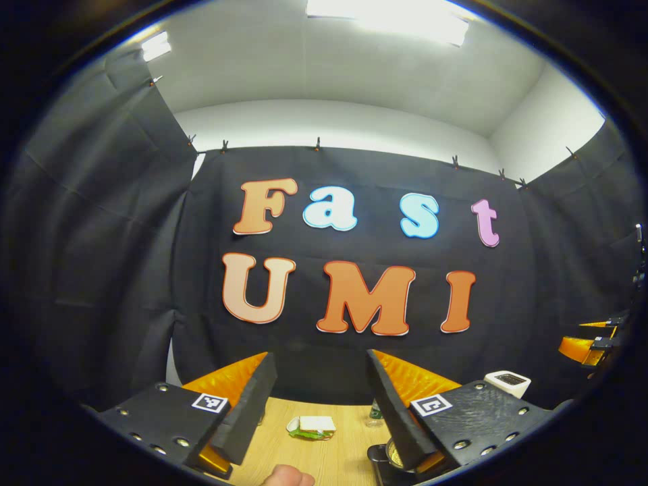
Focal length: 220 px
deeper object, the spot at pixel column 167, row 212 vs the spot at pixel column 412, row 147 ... spot at pixel column 412, row 147
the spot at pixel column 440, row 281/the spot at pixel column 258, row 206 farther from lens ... spot at pixel column 258, row 206
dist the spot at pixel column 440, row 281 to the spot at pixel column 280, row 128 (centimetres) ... 185
